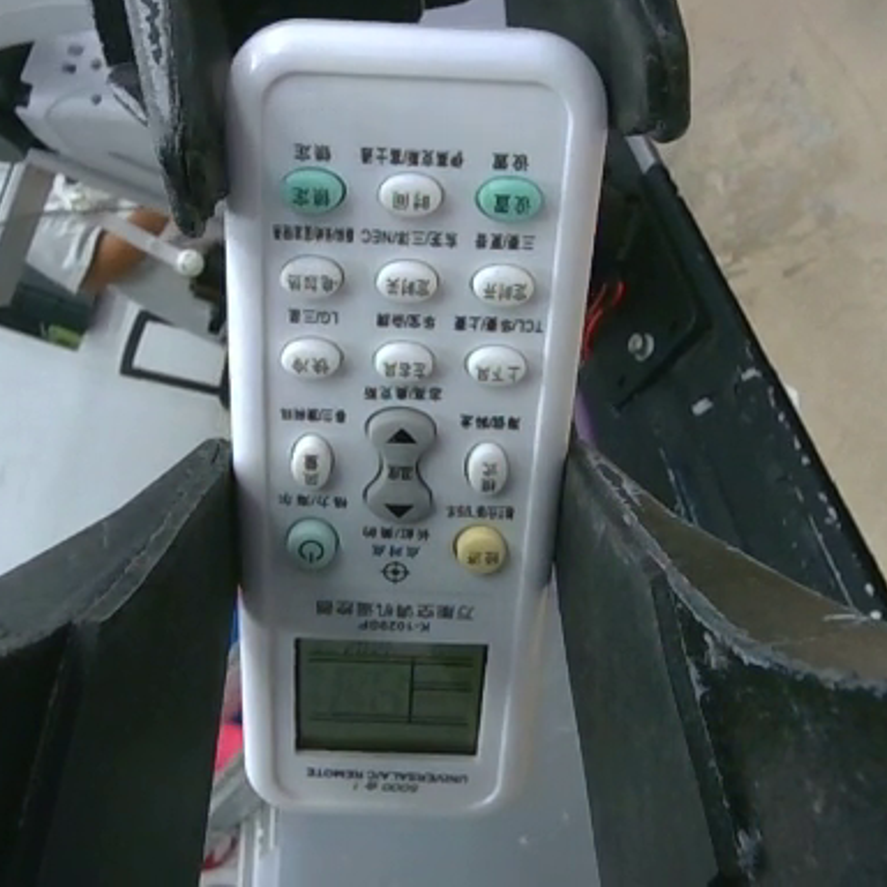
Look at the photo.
Measured across, the white remote control comes to 46 millimetres.
